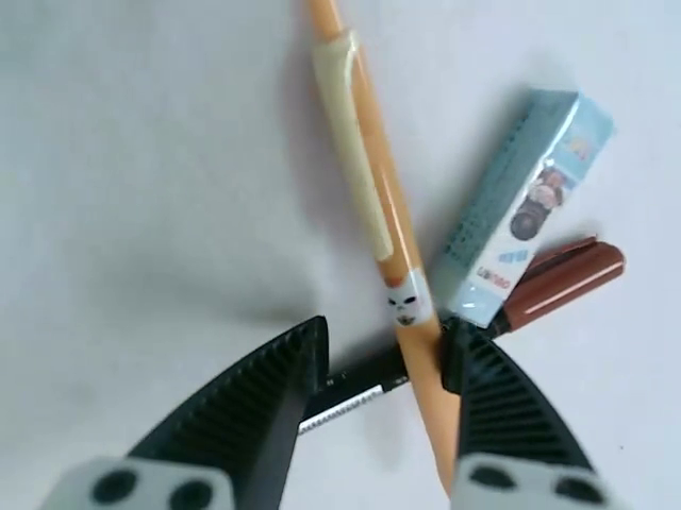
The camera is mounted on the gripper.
camera range to the spot at pixel 679,248: 0.181 metres
the orange pen located at 367,203 distance to camera: 0.119 metres
the brown pen located at 564,281 z distance from camera: 0.157 metres
viewer distance to the spot at pixel 552,101: 0.136 metres
true distance the small blue box located at 527,203 to the brown pen located at 564,281: 0.036 metres
depth at the small blue box located at 527,203: 0.138 metres
distance from camera to the spot at pixel 250,171: 0.142 metres
